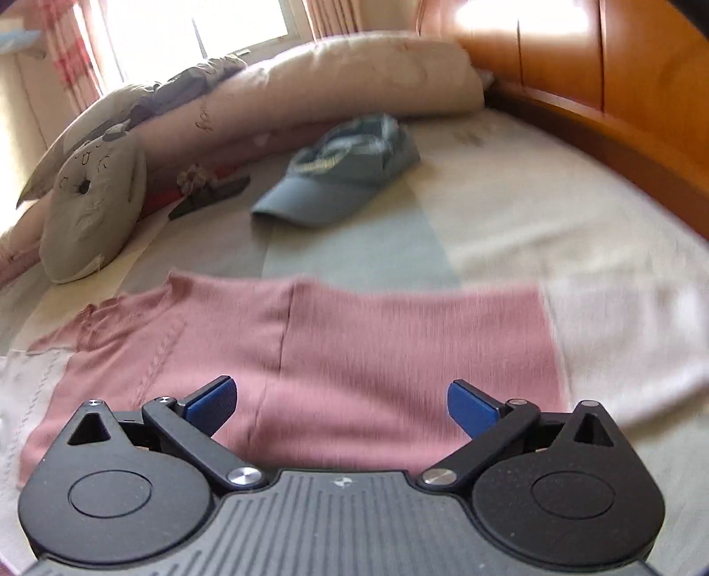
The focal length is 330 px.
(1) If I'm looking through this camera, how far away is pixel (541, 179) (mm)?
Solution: 334
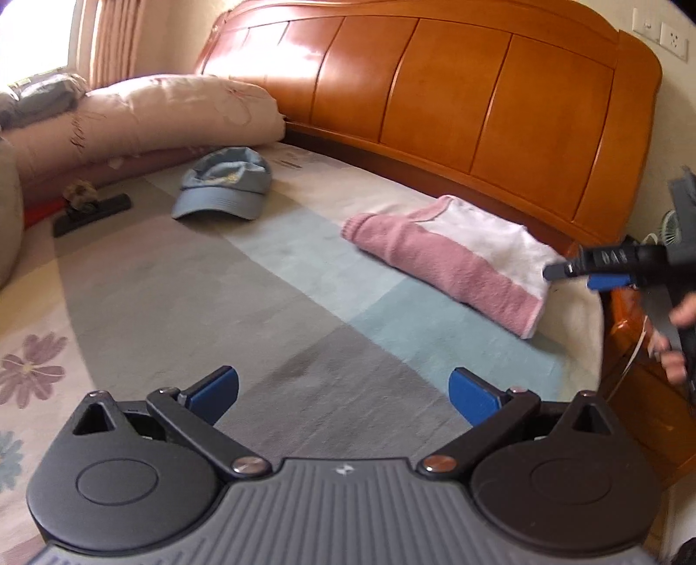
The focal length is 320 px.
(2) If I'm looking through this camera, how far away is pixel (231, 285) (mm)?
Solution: 352
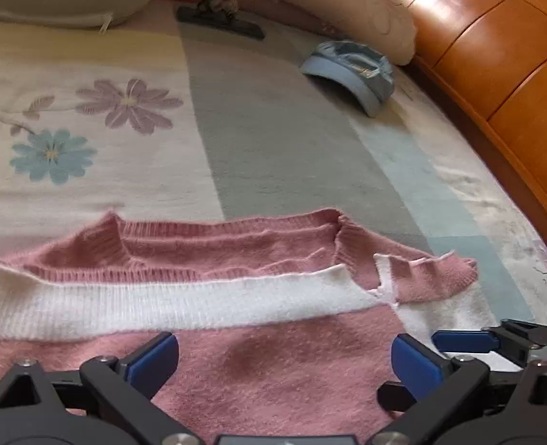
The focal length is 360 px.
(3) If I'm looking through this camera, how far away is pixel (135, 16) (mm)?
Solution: 463
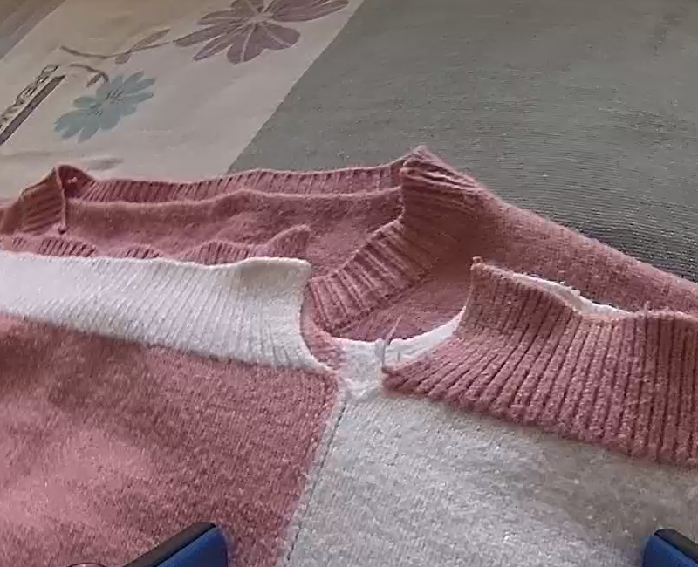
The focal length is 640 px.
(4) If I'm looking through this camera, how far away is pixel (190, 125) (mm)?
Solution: 319
